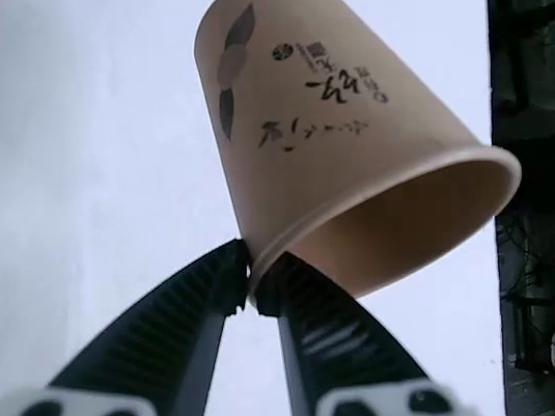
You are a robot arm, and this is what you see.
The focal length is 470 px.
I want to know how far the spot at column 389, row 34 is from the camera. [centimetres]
40 centimetres
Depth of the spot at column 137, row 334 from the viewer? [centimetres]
10 centimetres
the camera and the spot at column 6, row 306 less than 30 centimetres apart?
yes
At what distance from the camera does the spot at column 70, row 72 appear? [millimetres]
265 millimetres
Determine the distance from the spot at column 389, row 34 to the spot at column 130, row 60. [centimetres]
23 centimetres
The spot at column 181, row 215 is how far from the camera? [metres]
0.29 metres
